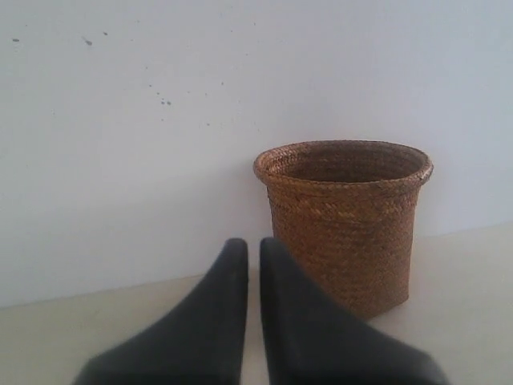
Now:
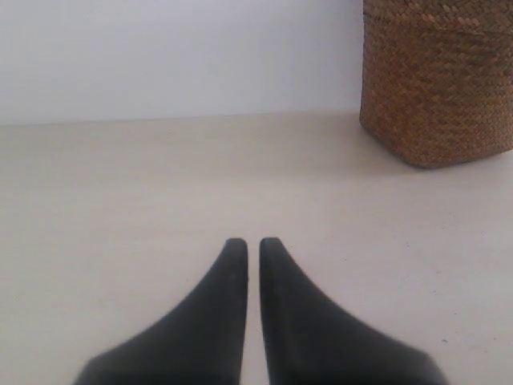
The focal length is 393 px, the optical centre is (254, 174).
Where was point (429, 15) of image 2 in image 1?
[316, 210]
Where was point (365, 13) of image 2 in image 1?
[269, 198]
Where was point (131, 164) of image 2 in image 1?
[52, 357]
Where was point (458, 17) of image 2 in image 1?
[338, 212]
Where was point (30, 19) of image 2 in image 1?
out of view
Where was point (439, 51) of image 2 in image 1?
[329, 235]
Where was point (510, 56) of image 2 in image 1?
[384, 236]
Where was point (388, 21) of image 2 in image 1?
[286, 210]
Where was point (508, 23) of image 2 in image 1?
[376, 215]
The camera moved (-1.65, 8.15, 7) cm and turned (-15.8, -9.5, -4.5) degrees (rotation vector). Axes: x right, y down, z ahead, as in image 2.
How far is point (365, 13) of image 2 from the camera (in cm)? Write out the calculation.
In image 1: (269, 198)
Lens distortion: small
Corrected for the turn = (269, 198) rotated by (15.8, 9.5, 4.5) degrees = (339, 91)
Shift in y = 91 - 13 = 78 px
Pixels from centre = 91 - 174 = -83 px
Depth = (focal length * move down - pixels from centre * move ahead) / shift = (393 * 8.15 - (-83) * 7) / 78 = (3202.95 - (-581)) / 78 = 3783.95 / 78 = 48.5 cm
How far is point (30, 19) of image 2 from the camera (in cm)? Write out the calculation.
In image 1: out of view, so can't triangulate
Depth ~ 58.9 cm
